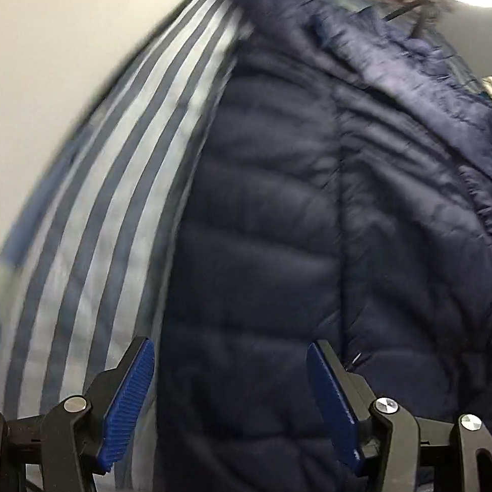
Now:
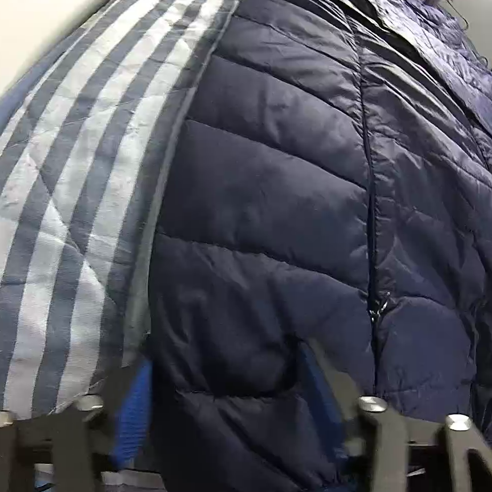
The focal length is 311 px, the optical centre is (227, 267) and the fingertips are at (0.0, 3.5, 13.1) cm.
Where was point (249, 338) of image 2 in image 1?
[238, 397]
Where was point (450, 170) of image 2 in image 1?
[421, 228]
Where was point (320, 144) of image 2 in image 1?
[296, 228]
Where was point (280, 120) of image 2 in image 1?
[259, 214]
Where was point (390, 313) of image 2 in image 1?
[361, 367]
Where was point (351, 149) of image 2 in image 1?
[326, 226]
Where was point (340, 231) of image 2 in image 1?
[313, 303]
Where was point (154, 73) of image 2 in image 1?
[154, 176]
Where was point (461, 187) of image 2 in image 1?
[432, 244]
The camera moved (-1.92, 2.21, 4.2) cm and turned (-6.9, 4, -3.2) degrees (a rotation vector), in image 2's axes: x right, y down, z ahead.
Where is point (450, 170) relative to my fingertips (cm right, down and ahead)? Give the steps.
Match in image 1: (421, 228)
Lens distortion: too large to triangulate
Estimated depth ≈ 18.3 cm
Right of the camera ≈ 16.9 cm
Down from the camera ≈ -7.4 cm
From the fingertips = (right, down, depth) - fingertips = (16.9, -7.4, 18.3) - (0.0, 3.5, 13.1) = (16.9, -10.9, 5.2) cm
Between the fingers? no
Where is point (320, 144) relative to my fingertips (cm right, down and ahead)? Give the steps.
Match in image 1: (296, 228)
Lens distortion: too large to triangulate
Estimated depth ≈ 15.0 cm
Right of the camera ≈ 4.9 cm
Down from the camera ≈ -6.5 cm
From the fingertips = (right, down, depth) - fingertips = (4.9, -6.5, 15.0) - (0.0, 3.5, 13.1) = (4.9, -10.0, 1.9) cm
Between the fingers? no
